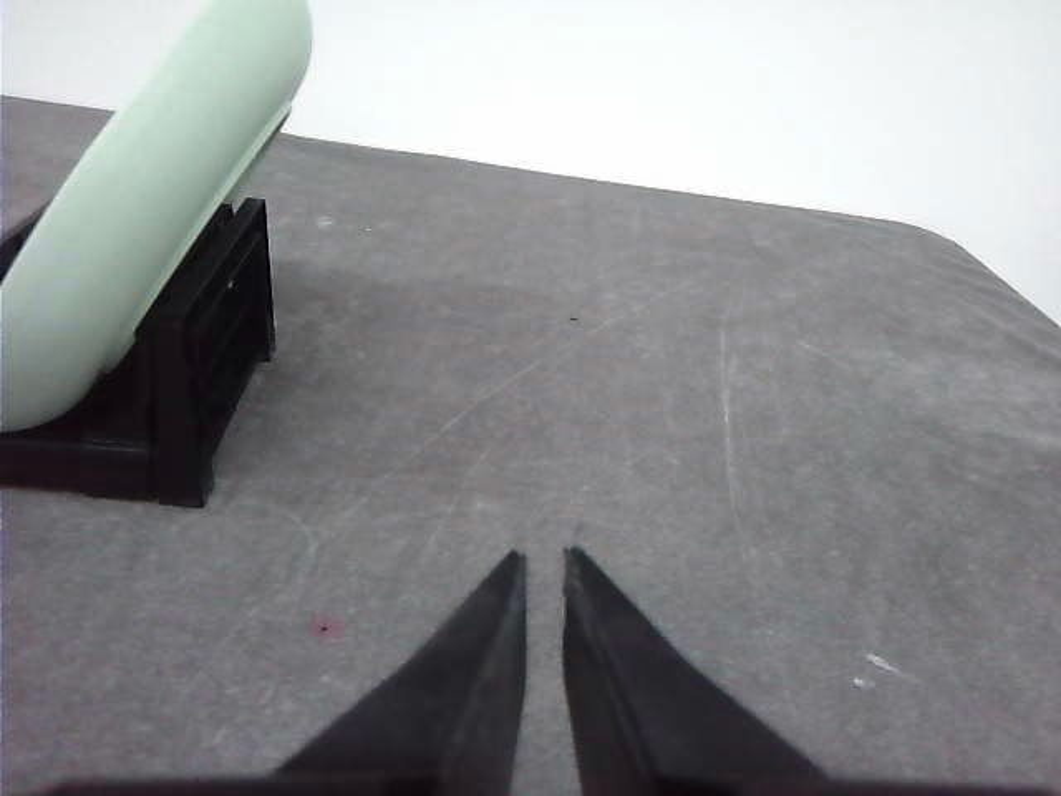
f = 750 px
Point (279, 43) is 15.8 cm above the tabletop.
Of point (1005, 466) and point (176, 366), point (176, 366) is higher.
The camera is 20.7 cm above the tabletop.
